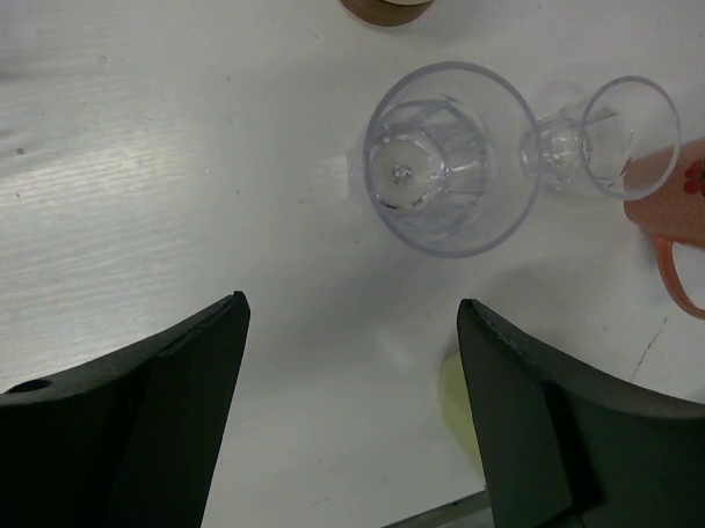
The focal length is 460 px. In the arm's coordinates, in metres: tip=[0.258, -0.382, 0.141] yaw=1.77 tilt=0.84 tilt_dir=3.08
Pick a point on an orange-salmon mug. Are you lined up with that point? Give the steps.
Orange-salmon mug: at (696, 205)
Going straight down, the gripper lands at: (302, 265)
Error right in the image ≈ 0.216 m
Error up in the image ≈ 0.038 m
Image right, in the arm's axes = (cos(yaw), sin(yaw)) = (cos(1.77), sin(1.77)) = (-0.198, 0.980)
Image up, in the arm's axes = (-sin(yaw), cos(yaw)) = (-0.980, -0.198)
Move = error right · image right + error up · image up = 0.216 · (-0.198, 0.980) + 0.038 · (-0.980, -0.198) = (-0.080, 0.204) m
New position = tip + move = (0.258, -0.382) + (-0.080, 0.204) = (0.178, -0.178) m
Distance to move = √((-0.080)² + 0.204²) = 0.219 m
Lined up (within 0.02 m)? 0.219 ≥ 0.02, so no
